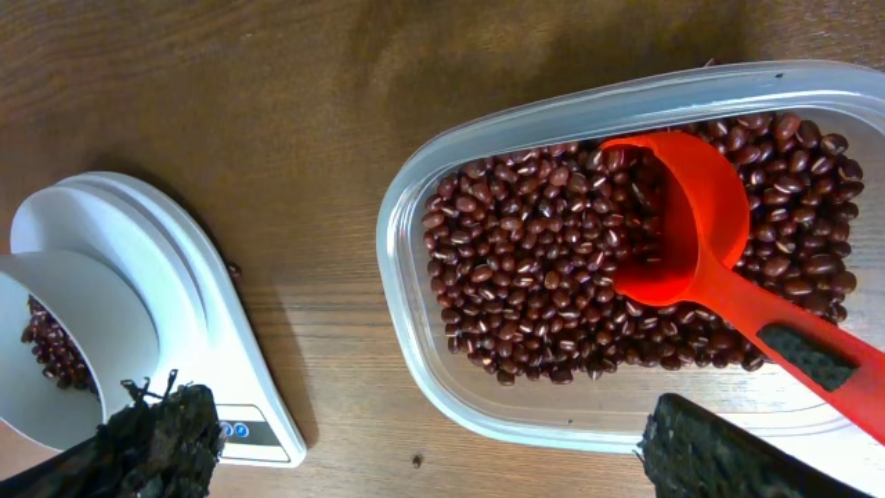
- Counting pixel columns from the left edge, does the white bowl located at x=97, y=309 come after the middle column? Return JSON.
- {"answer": "no"}
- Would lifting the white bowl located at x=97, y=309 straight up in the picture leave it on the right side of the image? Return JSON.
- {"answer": "no"}
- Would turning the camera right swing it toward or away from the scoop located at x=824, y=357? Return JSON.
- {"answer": "toward"}
